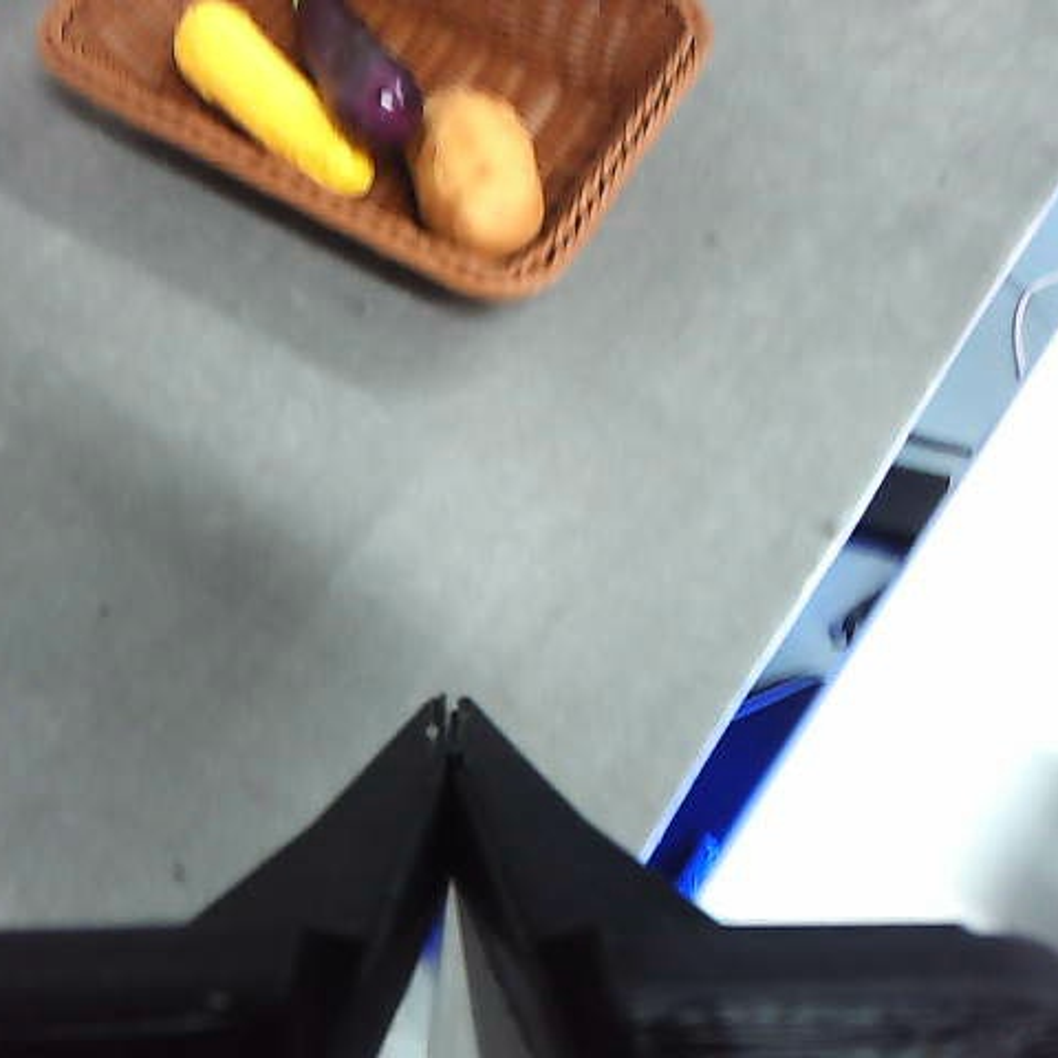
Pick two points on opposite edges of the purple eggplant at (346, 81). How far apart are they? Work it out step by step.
Actual span ≈ 3.8 cm
Opposite edges: (325, 101), (385, 46)
Span in pixels = √((385 − 325)² + (101 − 46)²) = 81 px
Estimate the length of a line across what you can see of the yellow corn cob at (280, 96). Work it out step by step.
Actual span ≈ 3.8 cm
Opposite edges: (245, 129), (302, 77)
Span in pixels = √((302 − 245)² + (129 − 77)²) = 77 px
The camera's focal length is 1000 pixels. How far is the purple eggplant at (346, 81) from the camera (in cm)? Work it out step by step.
Depth = focal length × actual span ÷ span in pixels = 1000 × 3.8 ÷ 81 = 46.9 cm
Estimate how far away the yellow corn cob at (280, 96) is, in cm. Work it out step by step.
Depth = focal length × actual span ÷ span in pixels = 1000 × 3.8 ÷ 77 = 49.4 cm
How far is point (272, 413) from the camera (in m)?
0.487
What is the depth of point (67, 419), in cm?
49.1
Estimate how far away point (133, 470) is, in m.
0.480
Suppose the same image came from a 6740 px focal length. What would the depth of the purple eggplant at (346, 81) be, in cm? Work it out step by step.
Depth = focal length × actual span ÷ span in pixels = 6740 × 3.8 ÷ 81 = 316.2 cm
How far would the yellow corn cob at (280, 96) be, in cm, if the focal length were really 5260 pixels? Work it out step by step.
Depth = focal length × actual span ÷ span in pixels = 5260 × 3.8 ÷ 77 = 259.6 cm
